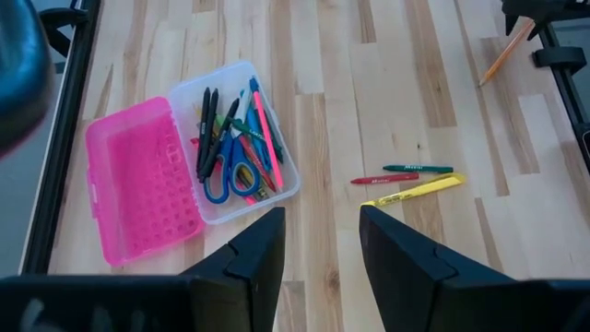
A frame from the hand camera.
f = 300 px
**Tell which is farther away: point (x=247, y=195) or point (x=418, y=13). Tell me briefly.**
Looks like point (x=418, y=13).

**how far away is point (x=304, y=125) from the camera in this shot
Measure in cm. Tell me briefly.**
Around 43.3 centimetres.

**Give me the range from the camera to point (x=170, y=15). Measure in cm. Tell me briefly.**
Somewhere near 52.8 centimetres.

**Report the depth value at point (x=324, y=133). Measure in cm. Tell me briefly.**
42.6 centimetres, roughly.

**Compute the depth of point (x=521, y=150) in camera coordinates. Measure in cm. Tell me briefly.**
Somewhere near 38.6 centimetres.

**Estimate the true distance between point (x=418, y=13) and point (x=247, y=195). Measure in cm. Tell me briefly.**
I'd say 39.0 centimetres.

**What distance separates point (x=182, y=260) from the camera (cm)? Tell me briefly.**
Depth: 39.5 centimetres.

